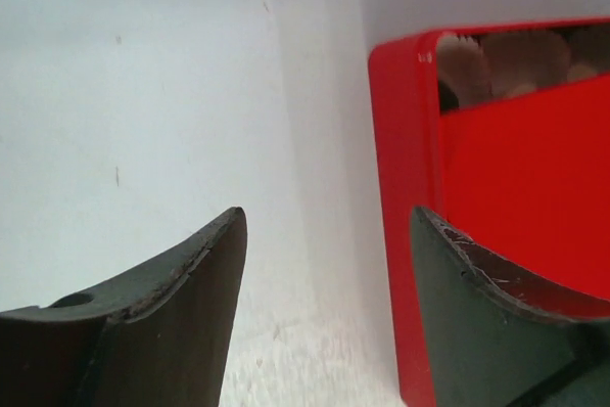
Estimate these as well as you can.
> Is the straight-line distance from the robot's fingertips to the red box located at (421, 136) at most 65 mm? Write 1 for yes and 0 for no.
0
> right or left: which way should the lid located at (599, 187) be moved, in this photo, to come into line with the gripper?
left
